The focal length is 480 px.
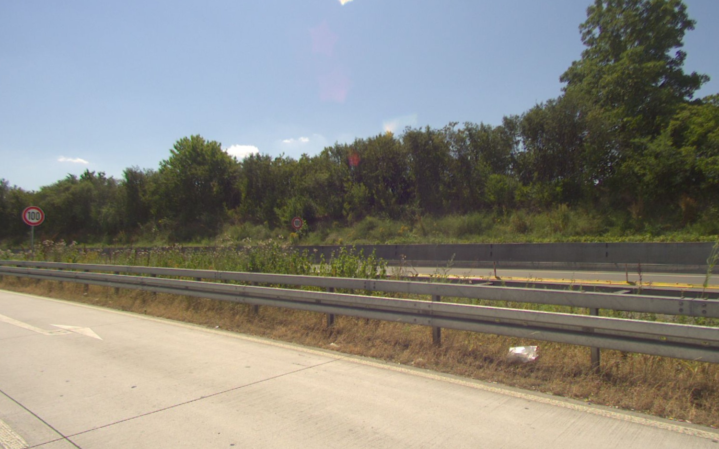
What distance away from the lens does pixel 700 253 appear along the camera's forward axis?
16.6m

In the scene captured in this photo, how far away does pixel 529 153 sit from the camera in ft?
80.8

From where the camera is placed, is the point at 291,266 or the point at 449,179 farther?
the point at 449,179

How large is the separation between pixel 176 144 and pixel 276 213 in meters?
15.2

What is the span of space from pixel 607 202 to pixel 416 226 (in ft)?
30.2

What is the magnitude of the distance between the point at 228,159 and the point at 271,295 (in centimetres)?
3697

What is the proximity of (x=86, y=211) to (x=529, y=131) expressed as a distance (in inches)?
1777

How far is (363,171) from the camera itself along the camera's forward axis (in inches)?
1250

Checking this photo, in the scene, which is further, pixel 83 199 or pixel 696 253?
pixel 83 199

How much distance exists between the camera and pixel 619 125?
21.7 m

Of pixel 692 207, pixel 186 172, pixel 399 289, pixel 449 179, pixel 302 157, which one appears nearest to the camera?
pixel 399 289

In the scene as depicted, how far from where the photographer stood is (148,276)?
1250 cm

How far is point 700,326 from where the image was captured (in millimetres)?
5614

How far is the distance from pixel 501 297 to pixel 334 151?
28.4 meters

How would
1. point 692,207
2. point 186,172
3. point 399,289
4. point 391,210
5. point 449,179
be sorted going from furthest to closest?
point 186,172 > point 391,210 > point 449,179 > point 692,207 > point 399,289

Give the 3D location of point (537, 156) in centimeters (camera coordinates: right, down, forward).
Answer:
(973, -361, 2602)

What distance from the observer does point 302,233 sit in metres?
30.9

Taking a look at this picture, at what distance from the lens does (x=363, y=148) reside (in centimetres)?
3128

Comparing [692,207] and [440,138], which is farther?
[440,138]

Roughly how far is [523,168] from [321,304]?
67.5 feet

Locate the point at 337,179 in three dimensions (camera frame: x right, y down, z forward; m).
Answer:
(-1.49, -2.99, 32.46)

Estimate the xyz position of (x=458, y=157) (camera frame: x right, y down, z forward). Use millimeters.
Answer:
(5384, -3554, 25904)

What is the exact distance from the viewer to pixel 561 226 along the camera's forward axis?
2082cm
